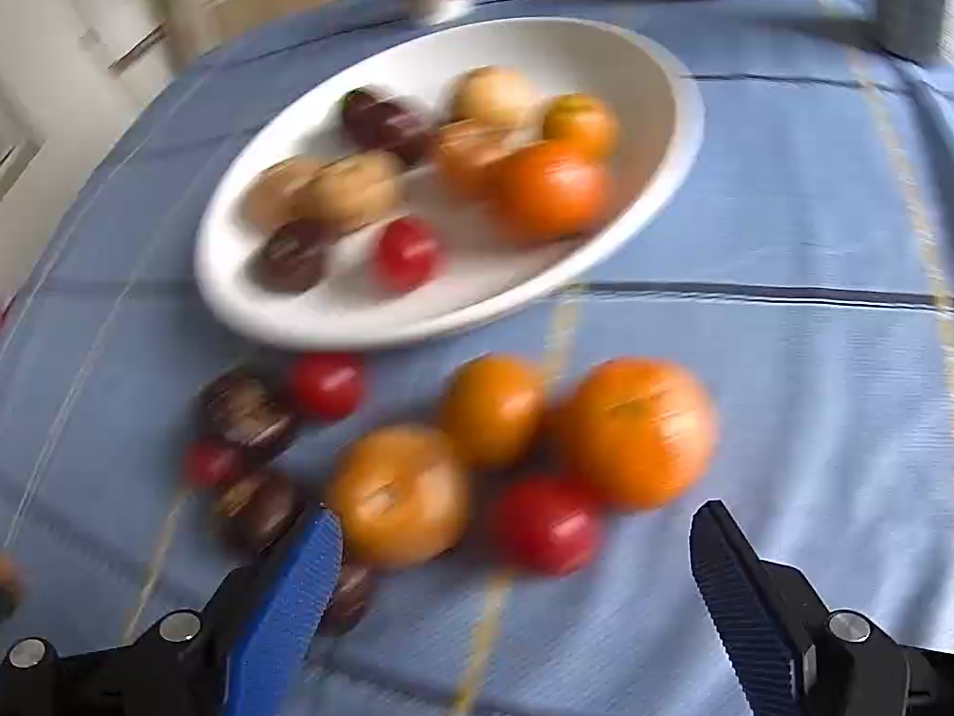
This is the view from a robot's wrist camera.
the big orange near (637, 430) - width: 0.045 m.
